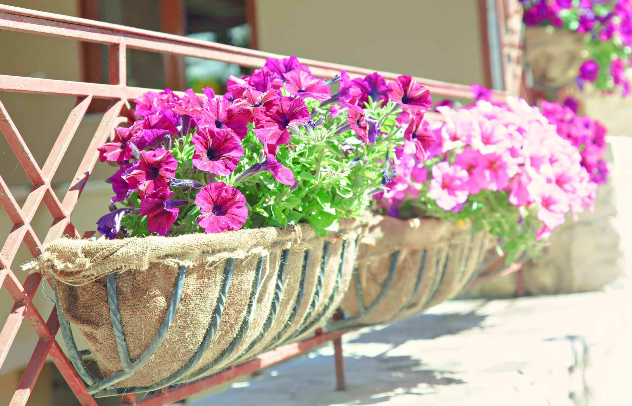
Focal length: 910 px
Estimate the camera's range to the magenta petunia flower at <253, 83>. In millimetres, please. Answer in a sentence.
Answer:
The camera is separated from the magenta petunia flower at <253, 83> by 1262 millimetres.
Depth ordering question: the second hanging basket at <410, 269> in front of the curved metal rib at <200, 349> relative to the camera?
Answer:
no
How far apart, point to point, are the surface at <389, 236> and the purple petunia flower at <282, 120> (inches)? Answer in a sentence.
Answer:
The actual distance between the surface at <389, 236> and the purple petunia flower at <282, 120> is close to 18.2 inches.
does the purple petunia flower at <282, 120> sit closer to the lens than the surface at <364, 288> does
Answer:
yes
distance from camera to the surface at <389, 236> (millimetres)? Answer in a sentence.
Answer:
Relative to the camera, the surface at <389, 236> sits at a depth of 1561 millimetres.
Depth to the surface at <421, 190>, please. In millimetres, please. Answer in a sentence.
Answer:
Relative to the camera, the surface at <421, 190> sits at a depth of 1611 millimetres.
